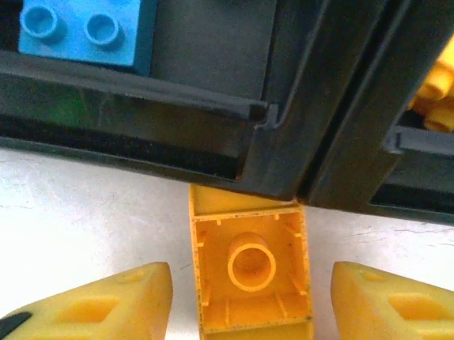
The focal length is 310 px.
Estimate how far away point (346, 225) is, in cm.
11.1
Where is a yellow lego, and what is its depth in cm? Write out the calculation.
Pixel: (248, 239)
Edge pixels: (194, 271), (308, 263)
Apparent size = sqrt((308 - 194)^2 + (271 - 263)^2) = 114 px
Physical size: about 3.1 cm
Depth = focal length * physical size / apparent size = 310 * 3.1 / 114 = 8.4 cm
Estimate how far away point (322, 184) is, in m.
0.071
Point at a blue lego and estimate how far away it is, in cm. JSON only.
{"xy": [88, 17], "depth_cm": 8.2}
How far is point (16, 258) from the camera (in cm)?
10.3
